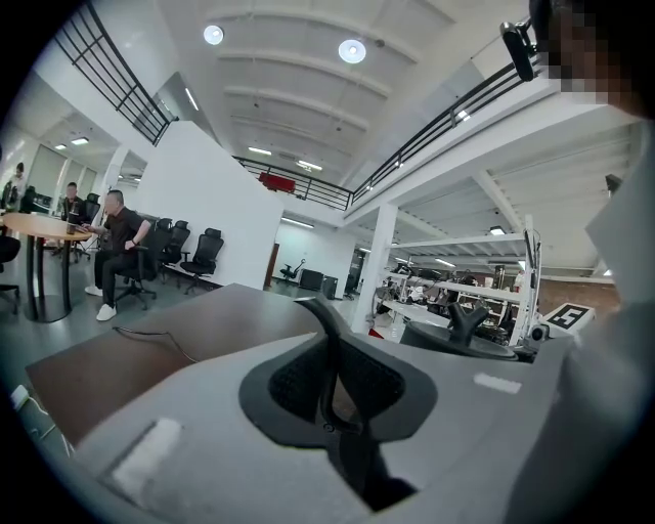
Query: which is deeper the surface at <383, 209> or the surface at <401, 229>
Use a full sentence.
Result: Given the surface at <383, 209> and the surface at <401, 229>, the farther one from the lens is the surface at <401, 229>.
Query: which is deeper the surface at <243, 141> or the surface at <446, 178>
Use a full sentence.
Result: Given the surface at <243, 141> and the surface at <446, 178>, the farther one from the lens is the surface at <243, 141>.
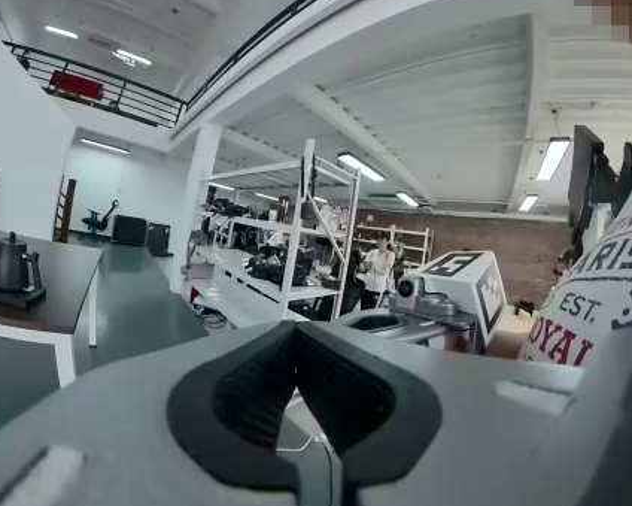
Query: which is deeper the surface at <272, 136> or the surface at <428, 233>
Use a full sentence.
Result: Given the surface at <272, 136> and the surface at <428, 233>, the farther one from the lens is the surface at <428, 233>.
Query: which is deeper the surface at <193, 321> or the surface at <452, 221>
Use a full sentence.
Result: Given the surface at <193, 321> and the surface at <452, 221>, the farther one from the lens is the surface at <452, 221>.
